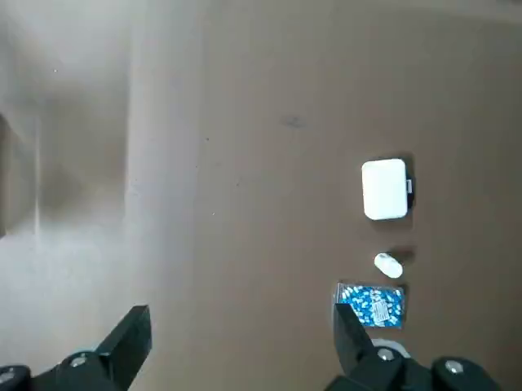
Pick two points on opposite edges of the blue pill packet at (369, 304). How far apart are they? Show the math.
Actual size ≈ 8.2 cm
Edge pixels: (368, 327), (371, 286)
Size in the image = √((371 − 368)² + (327 − 286)²) = 41 px
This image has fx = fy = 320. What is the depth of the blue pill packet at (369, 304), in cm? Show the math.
Depth = focal length × actual size / size in the image = 320 × 8.2 / 41 = 64.0 cm
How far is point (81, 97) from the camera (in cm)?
57.4
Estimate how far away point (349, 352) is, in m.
0.115
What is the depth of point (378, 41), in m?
0.578
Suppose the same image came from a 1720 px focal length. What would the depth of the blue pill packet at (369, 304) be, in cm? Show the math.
Depth = focal length × actual size / size in the image = 1720 × 8.2 / 41 = 344.0 cm
